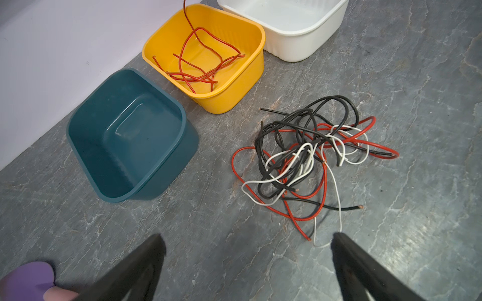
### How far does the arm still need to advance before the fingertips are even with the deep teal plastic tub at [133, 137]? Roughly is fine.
261 mm

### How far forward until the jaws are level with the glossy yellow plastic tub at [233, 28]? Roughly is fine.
331 mm

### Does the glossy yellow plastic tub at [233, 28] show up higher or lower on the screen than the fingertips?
higher

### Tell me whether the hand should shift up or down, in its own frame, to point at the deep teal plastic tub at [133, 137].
down

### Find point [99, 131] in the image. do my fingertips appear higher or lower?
lower

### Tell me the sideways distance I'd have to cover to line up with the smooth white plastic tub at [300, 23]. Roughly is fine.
right by 122 mm

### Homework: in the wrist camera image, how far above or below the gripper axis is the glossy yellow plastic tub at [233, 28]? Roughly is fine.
up by 134 mm

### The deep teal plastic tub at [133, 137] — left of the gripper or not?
yes

